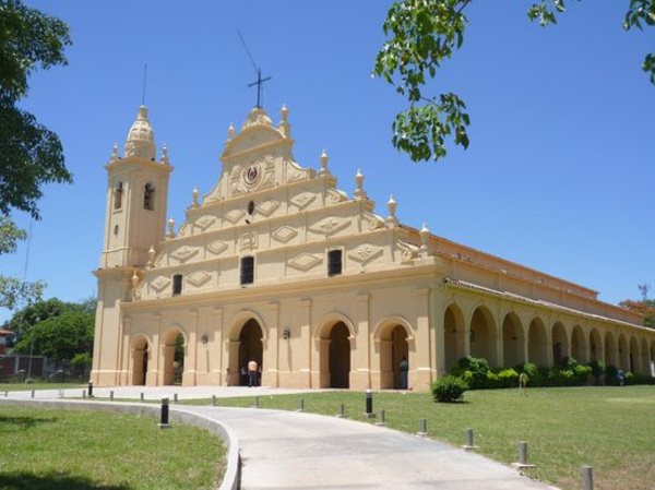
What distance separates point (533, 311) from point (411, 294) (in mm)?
11021

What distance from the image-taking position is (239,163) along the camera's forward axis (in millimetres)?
36312

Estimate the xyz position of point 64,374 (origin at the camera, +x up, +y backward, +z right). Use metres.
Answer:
(-9.90, -49.72, -20.00)

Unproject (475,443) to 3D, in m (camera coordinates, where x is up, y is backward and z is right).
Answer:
(-3.67, -12.04, 2.73)

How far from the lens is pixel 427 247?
2788cm

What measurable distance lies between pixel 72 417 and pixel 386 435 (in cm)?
886

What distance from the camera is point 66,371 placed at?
172ft

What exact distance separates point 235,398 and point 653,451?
15.2 meters

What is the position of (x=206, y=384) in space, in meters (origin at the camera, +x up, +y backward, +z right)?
(-7.47, -34.91, -6.45)

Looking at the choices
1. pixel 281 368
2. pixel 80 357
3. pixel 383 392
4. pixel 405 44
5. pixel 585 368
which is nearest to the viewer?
pixel 405 44

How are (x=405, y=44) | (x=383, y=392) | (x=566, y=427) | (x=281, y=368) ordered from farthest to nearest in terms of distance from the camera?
(x=281, y=368), (x=383, y=392), (x=566, y=427), (x=405, y=44)

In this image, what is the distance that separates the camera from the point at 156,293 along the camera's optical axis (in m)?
39.1

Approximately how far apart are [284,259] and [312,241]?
6.79 feet

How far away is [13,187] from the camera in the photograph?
9.79 m

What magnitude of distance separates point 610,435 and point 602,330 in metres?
35.2

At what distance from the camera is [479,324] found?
34.6m

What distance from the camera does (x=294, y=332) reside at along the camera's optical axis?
31.8 metres

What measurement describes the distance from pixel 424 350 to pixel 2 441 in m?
18.0

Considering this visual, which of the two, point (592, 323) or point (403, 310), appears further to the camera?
point (592, 323)

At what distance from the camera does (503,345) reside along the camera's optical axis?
3491 cm

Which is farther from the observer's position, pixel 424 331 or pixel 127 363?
pixel 127 363

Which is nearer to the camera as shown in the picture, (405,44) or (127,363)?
(405,44)

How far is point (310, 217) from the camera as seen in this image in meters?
32.3
